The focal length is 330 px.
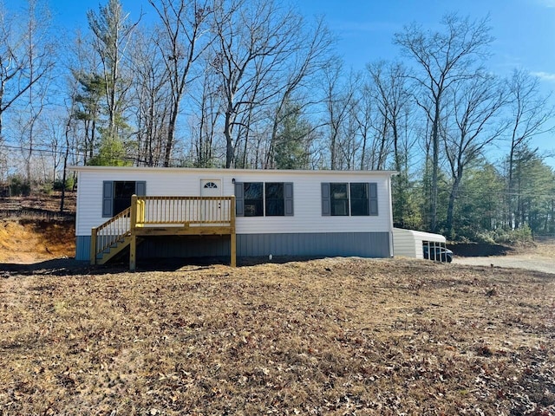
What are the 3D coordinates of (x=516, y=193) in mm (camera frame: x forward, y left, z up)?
(26547, -19146, 1147)

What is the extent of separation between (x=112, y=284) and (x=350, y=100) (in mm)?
23241

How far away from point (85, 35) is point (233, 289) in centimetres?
2045

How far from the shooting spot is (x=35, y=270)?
8.31 meters

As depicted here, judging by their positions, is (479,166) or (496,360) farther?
(479,166)

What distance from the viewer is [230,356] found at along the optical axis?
3.46 meters

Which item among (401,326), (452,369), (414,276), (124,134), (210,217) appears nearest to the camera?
(452,369)

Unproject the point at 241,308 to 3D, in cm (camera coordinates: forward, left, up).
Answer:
(526, 57, -159)

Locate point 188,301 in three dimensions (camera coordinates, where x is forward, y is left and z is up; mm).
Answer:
(5609, 1505, -1579)

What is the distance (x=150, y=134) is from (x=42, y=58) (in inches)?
266

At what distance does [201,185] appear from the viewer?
34.9 feet

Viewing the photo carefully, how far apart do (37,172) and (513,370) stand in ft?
92.6

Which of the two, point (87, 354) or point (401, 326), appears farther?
point (401, 326)

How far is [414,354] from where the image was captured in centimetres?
349

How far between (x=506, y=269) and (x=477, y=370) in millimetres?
8950

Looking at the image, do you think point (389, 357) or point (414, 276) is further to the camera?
point (414, 276)

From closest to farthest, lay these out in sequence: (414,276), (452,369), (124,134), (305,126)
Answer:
(452,369), (414,276), (124,134), (305,126)

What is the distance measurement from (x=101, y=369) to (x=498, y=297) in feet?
21.5

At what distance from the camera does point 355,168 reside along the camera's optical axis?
26609mm

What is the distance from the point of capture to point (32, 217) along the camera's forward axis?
15.1 m

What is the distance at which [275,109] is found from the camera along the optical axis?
21.8 m

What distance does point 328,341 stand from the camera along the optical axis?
3883 millimetres

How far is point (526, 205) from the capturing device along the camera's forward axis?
29.2 metres
